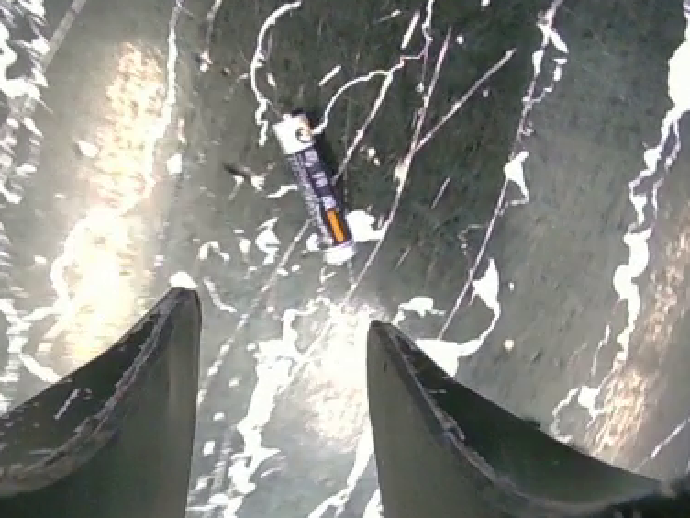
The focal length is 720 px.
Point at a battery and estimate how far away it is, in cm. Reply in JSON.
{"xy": [294, 135], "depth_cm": 19.4}
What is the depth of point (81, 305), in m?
0.228
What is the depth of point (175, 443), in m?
0.119
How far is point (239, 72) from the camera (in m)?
0.201
